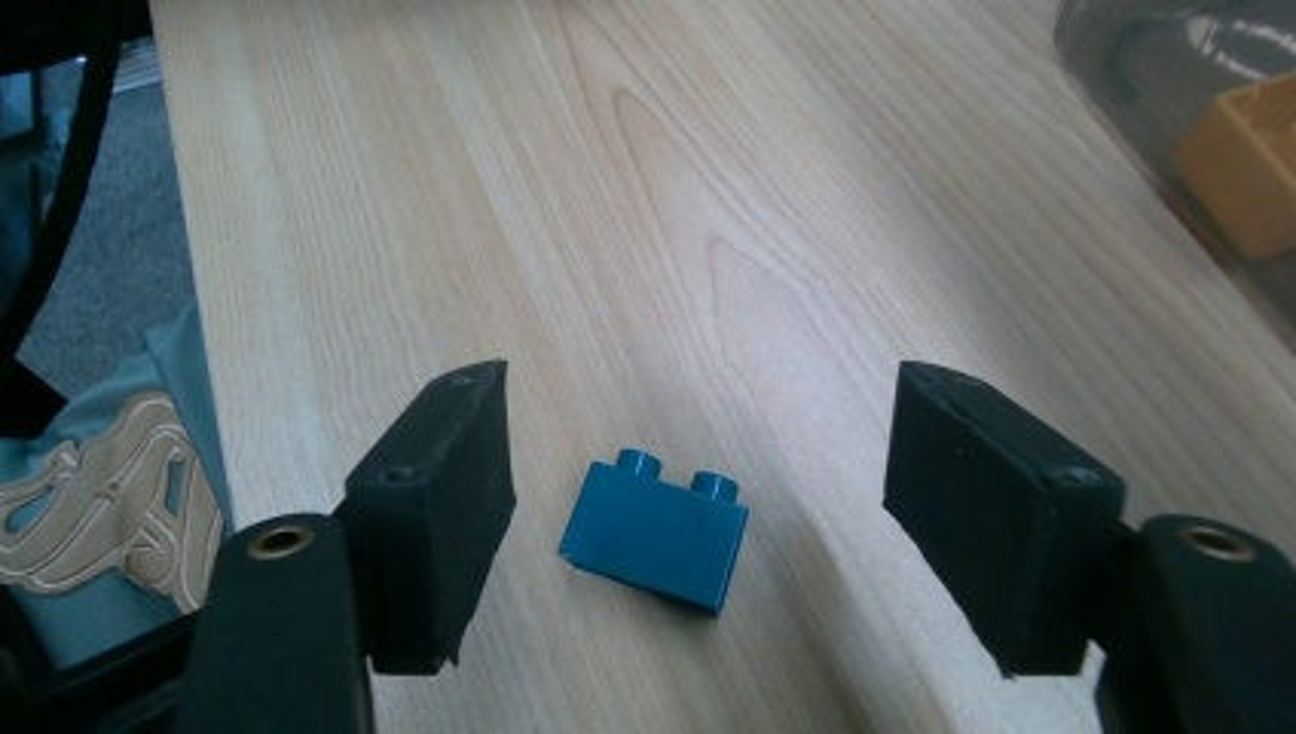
**Which of the blue brick and the table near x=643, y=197 is at the greater distance from the camera? Use a full sentence.**
Of the pair the blue brick and the table, the one farther out is the table.

**Could you tell me whether the blue brick would fit into a gap 2 inches wide?**
yes

